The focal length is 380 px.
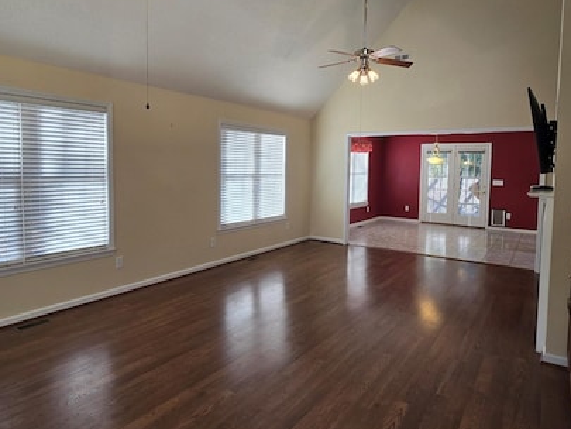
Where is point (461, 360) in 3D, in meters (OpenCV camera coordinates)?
(1.38, 1.13, 3.02)

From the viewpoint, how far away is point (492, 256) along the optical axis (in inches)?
258

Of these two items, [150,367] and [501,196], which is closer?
[150,367]

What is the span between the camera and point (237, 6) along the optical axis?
396 centimetres

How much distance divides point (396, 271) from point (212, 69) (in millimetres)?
3799

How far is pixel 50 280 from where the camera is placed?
13.0 feet

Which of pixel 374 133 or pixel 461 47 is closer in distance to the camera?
pixel 461 47

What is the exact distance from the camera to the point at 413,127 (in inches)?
247

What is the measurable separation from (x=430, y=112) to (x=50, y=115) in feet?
17.3

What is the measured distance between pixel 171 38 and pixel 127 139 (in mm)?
1266

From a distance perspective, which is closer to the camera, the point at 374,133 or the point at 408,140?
the point at 374,133

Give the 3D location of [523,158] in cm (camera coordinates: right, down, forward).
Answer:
(557, -132, 869)

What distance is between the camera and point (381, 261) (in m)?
6.17

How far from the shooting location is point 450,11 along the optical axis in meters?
5.44

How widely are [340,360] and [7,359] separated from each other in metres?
2.58

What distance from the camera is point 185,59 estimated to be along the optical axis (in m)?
4.41

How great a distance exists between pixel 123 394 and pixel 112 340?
90cm

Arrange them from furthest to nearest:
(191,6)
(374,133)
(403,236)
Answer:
1. (403,236)
2. (374,133)
3. (191,6)

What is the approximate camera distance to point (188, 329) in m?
3.59

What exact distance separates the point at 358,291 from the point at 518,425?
247 cm

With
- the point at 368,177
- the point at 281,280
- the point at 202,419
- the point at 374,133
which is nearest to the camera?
the point at 202,419

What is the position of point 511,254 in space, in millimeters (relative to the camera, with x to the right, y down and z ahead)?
(3997, 688, 6693)

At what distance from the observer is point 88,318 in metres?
3.86
